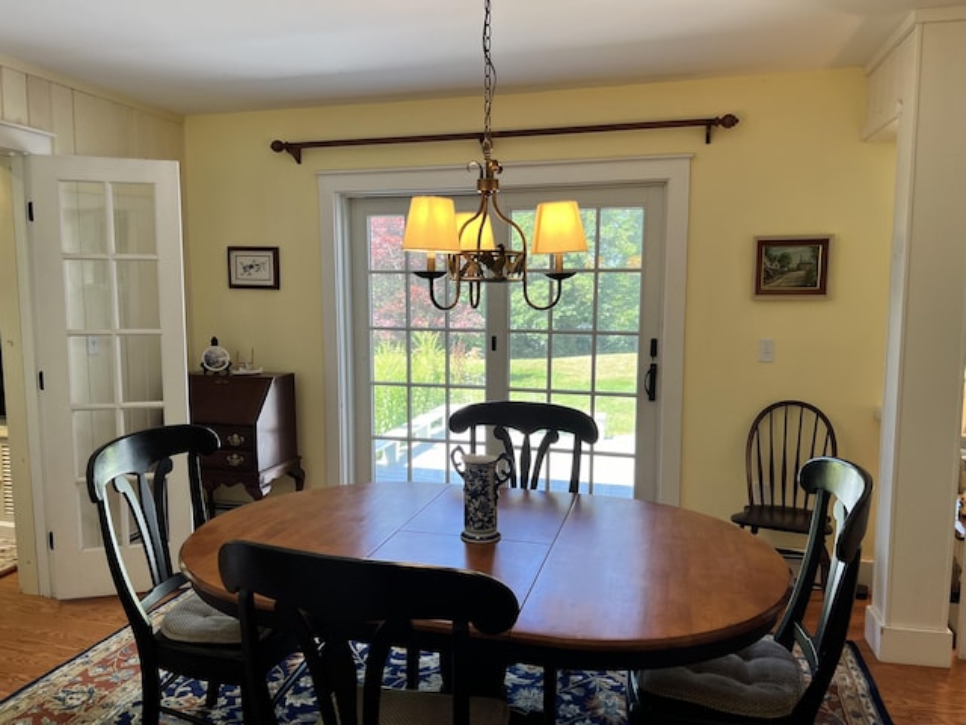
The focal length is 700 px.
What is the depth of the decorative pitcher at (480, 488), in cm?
187.6
